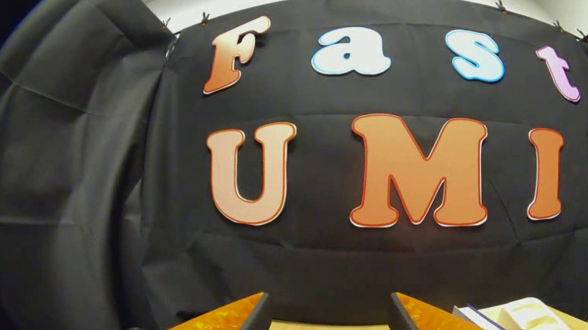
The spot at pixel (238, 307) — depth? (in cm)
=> 11.2 cm.
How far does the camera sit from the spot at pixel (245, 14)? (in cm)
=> 90.3 cm.
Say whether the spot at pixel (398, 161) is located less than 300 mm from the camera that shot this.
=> No.
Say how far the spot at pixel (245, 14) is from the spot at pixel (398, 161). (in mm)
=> 962 mm.
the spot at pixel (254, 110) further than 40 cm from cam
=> Yes.
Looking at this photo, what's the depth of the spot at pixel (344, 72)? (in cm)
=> 73.0 cm.
